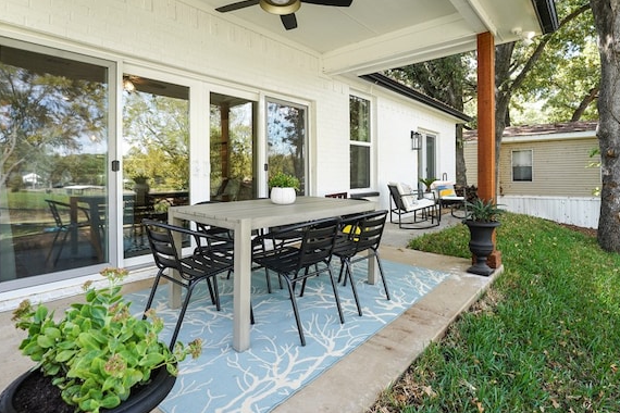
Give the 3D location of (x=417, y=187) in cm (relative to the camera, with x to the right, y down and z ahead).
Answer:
(274, -48, 877)

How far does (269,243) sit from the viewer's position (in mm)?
4951

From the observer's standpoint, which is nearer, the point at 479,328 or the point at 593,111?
the point at 479,328

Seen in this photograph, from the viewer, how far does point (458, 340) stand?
2369 millimetres

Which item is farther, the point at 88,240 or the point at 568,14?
the point at 568,14

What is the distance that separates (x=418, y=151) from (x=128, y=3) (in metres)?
7.11

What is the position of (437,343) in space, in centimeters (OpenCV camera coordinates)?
(84, 90, 222)

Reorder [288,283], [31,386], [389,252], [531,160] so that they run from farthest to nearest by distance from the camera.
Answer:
1. [531,160]
2. [389,252]
3. [288,283]
4. [31,386]

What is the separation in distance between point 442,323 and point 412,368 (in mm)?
610

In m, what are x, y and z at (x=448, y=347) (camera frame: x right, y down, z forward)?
(0.92, 0.93, 2.24)

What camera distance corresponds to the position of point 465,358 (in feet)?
7.02

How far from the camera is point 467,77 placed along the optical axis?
14249mm

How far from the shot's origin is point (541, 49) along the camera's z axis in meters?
8.58

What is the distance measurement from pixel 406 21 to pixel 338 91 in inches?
71.7

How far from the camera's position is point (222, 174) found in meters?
4.39

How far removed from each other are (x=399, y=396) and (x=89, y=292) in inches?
58.4

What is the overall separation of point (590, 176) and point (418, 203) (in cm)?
839

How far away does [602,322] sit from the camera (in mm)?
2854

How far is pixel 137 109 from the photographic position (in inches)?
144

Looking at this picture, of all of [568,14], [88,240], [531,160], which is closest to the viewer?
[88,240]

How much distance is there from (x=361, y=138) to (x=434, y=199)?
6.66 ft

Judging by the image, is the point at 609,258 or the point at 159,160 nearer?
the point at 159,160

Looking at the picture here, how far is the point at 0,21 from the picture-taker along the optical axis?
2.75m
